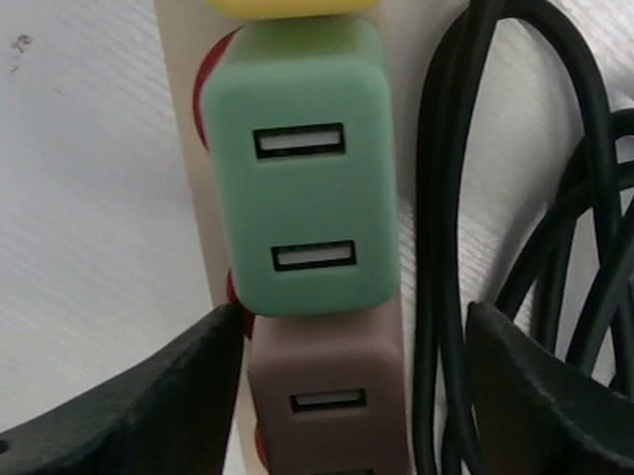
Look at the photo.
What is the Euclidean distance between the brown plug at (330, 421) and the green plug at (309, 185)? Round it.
Approx. 4 cm
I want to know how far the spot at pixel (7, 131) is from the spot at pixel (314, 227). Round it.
Approx. 11 cm
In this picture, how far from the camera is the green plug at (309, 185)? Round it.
Approx. 9 cm
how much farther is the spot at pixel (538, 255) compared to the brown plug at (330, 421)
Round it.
Approx. 6 cm
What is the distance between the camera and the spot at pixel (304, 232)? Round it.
Approx. 10 cm
